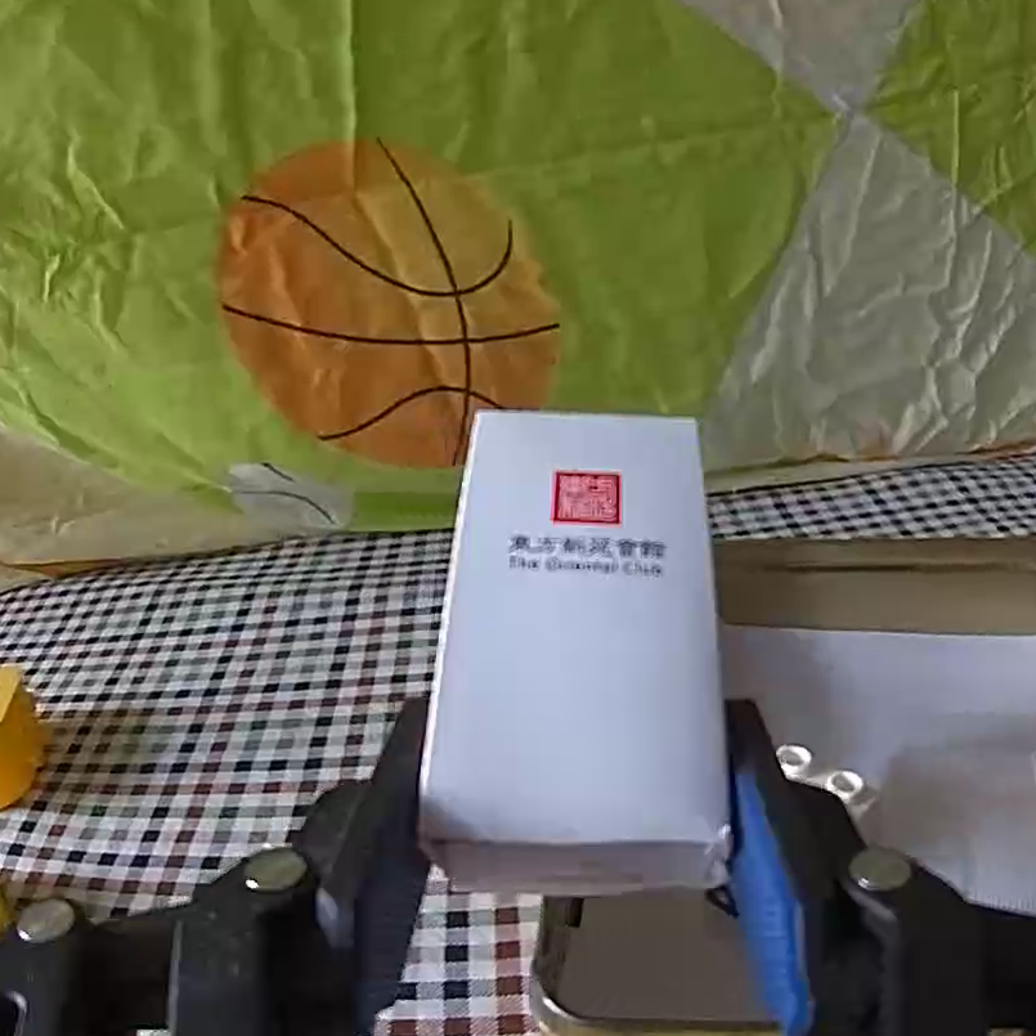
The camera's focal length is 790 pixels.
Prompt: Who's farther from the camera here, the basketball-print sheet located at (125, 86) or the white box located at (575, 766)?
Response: The basketball-print sheet.

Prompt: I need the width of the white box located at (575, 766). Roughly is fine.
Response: 0.04m.

